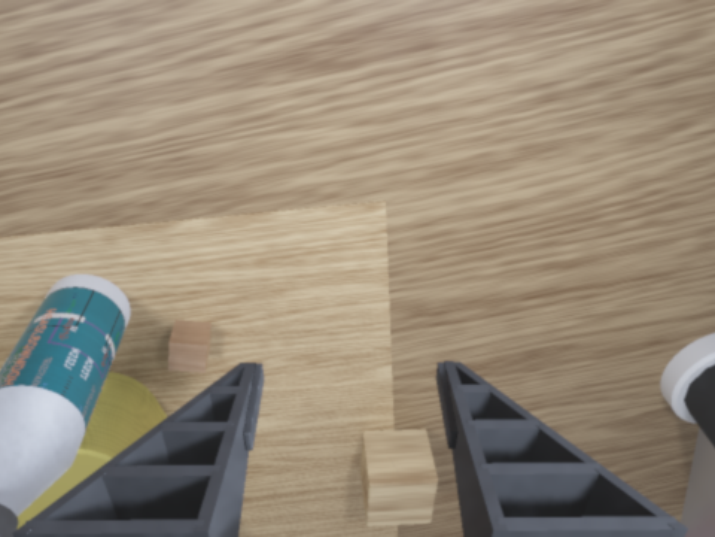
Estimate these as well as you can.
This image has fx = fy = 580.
From the lens, the block at 189,346 is about 40.6 cm away.
Between the spot at 428,218 and the spot at 277,311, the distance is 12.9 cm.
The bottle at 37,406 is at a depth of 30.1 cm.
